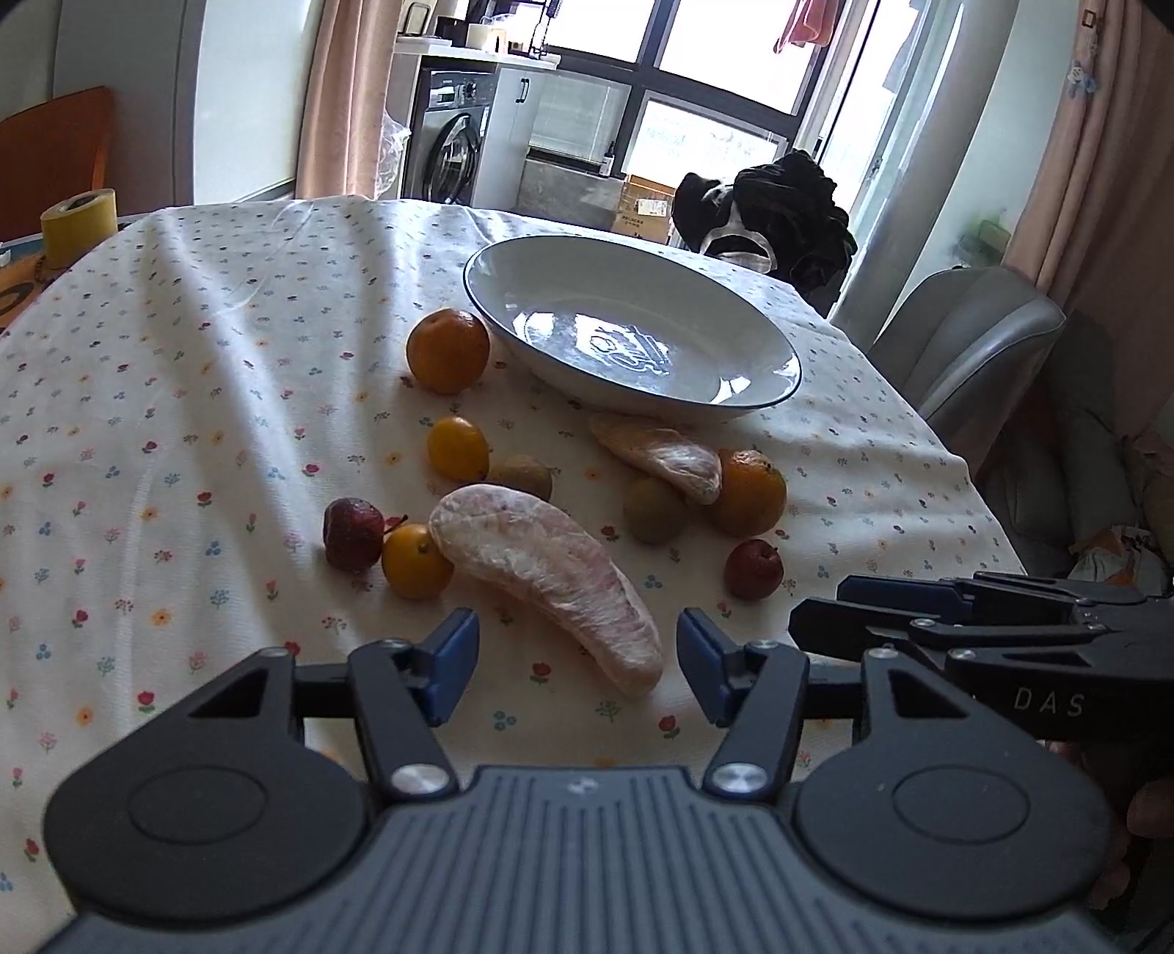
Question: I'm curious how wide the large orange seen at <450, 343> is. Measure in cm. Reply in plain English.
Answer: For the large orange seen at <450, 343>, the width is 4.0 cm.

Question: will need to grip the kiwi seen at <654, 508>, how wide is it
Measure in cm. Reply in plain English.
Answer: The width across the kiwi seen at <654, 508> works out to 2.6 cm.

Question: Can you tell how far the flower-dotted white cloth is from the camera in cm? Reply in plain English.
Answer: Relative to the camera, the flower-dotted white cloth sits at a depth of 21.2 cm.

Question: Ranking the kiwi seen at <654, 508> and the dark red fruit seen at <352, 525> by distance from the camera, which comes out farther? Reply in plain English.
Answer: Of the kiwi seen at <654, 508> and the dark red fruit seen at <352, 525>, the more remote from the camera is the kiwi.

